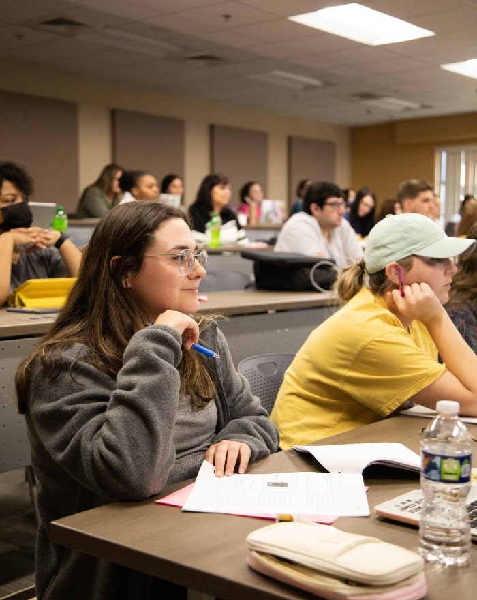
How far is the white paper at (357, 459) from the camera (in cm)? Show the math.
Edge pixels: (293, 448), (420, 466)
Physical size ~ 24.1 cm
Apparent size = sqrt((420 - 293)**2 + (466 - 448)**2) = 128 px
Focal length ~ 740 px
Depth = focal length * physical size / apparent size = 740 * 24.1 / 128 = 139.3 cm
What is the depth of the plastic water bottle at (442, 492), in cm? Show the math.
Edge pixels: (447, 400), (445, 565)
Physical size ~ 22.6 cm
Apparent size = sqrt((447 - 445)**2 + (565 - 400)**2) = 165 px
Depth = focal length * physical size / apparent size = 740 * 22.6 / 165 = 101.4 cm
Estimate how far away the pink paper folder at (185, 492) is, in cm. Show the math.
Edge pixels: (161, 497), (335, 520)
Physical size ~ 28.6 cm
Apparent size = sqrt((335 - 161)**2 + (520 - 497)**2) = 176 px
Depth = focal length * physical size / apparent size = 740 * 28.6 / 176 = 120.2 cm
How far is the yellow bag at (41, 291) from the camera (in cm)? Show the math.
Edge pixels: (10, 295), (69, 293)
Physical size ~ 24.3 cm
Apparent size = sqrt((69 - 10)**2 + (295 - 293)**2) = 59 px
Depth = focal length * physical size / apparent size = 740 * 24.3 / 59 = 304.8 cm
